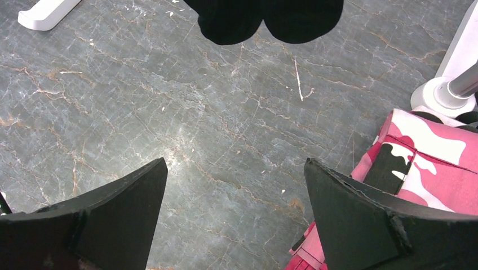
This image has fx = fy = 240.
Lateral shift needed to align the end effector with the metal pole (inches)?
right 9.7
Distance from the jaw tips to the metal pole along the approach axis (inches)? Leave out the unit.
4.9
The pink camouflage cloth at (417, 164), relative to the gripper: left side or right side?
right
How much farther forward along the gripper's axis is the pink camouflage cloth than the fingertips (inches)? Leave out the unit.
1.8
